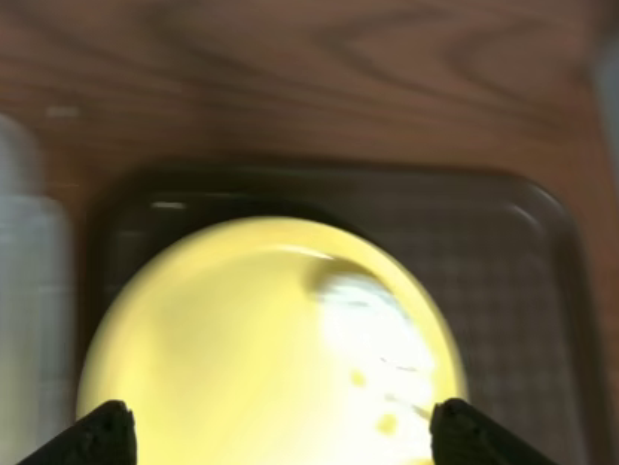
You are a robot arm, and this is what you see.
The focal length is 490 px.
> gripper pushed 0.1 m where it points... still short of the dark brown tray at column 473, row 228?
yes
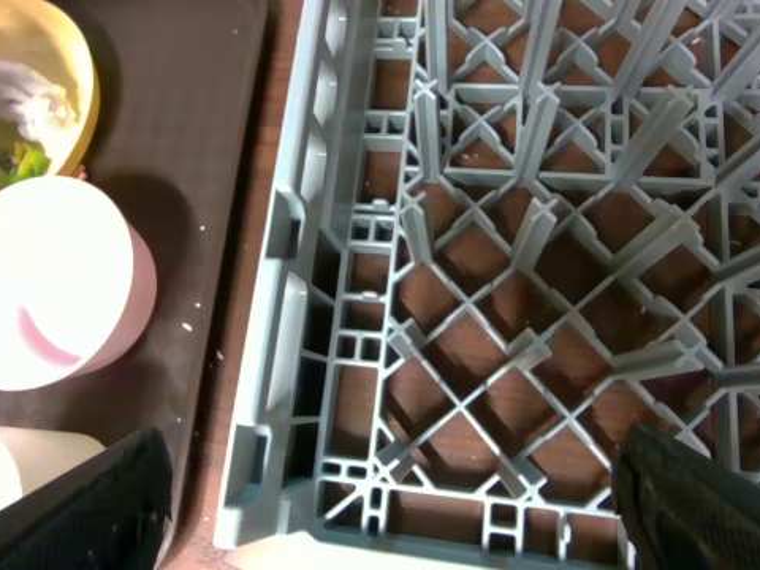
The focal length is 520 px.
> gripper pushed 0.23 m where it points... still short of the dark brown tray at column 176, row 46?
yes
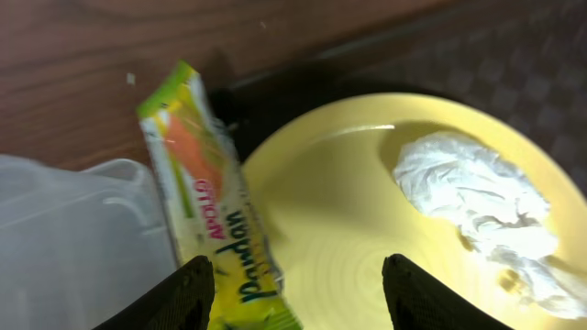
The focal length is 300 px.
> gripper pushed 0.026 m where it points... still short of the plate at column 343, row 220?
yes
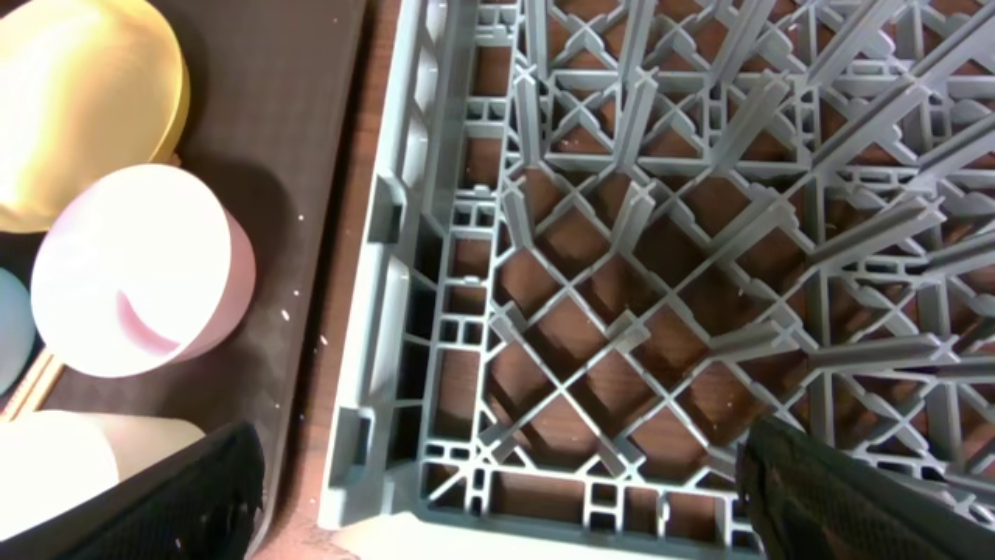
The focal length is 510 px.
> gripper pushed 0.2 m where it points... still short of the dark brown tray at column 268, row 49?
yes
